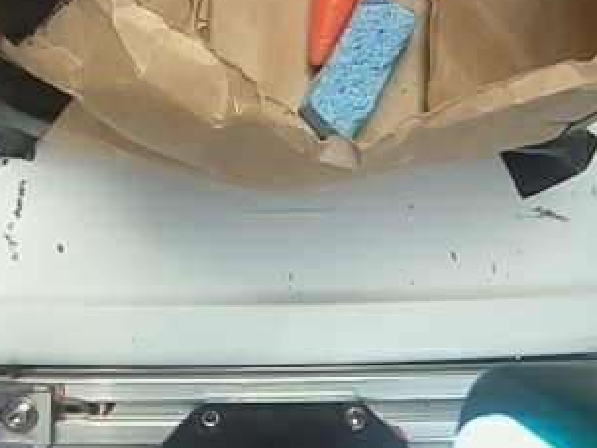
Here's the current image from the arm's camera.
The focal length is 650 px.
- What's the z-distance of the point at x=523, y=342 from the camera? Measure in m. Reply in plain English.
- In this image, the depth of the point at x=523, y=342 is roughly 0.304 m.
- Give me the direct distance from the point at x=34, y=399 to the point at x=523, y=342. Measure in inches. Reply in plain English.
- As the crow flies, the point at x=34, y=399 to the point at x=523, y=342 is 8.6 in.
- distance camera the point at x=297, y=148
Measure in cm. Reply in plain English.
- The range from the camera to the point at x=297, y=148 is 18.1 cm.
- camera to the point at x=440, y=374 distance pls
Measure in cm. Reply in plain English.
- The point at x=440, y=374 sits 29.8 cm from the camera.
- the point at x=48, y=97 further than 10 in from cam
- no
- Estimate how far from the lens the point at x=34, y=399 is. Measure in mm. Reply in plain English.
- Measured from the camera, the point at x=34, y=399 is 269 mm away.
